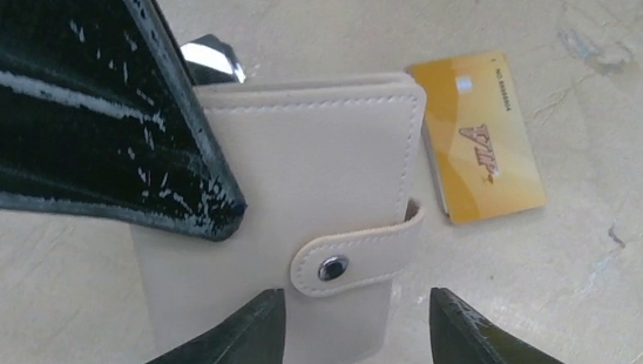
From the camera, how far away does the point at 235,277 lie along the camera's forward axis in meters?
0.140

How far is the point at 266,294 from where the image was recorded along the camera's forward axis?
0.134m

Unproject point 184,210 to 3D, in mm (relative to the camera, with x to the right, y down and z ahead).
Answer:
(-31, 7, 119)

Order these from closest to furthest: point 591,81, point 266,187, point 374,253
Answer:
point 266,187
point 374,253
point 591,81

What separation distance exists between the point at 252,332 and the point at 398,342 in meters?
0.174

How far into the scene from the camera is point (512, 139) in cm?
27.5

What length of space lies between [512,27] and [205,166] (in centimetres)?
24.8

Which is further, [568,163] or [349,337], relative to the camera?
[568,163]

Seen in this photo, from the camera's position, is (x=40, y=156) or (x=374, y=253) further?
(x=374, y=253)

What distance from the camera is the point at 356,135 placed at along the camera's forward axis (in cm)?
13.2

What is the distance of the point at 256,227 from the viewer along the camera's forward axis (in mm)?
134

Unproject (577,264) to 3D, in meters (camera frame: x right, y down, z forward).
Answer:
(0.143, 0.046, 0.270)

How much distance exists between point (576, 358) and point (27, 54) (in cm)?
27.7

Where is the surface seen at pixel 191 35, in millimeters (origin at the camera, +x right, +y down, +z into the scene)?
(-72, -81, 298)

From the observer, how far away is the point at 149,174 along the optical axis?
0.367ft

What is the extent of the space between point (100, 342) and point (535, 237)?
236 mm

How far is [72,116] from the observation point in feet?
0.330

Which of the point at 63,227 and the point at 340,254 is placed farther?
the point at 63,227

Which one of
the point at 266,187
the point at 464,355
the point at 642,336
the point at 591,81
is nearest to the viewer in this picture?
the point at 464,355

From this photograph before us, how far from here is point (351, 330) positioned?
16.9 cm

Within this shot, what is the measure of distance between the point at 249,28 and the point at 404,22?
8.9 centimetres

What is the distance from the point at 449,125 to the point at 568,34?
10.0cm

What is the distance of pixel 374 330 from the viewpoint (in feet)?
0.571
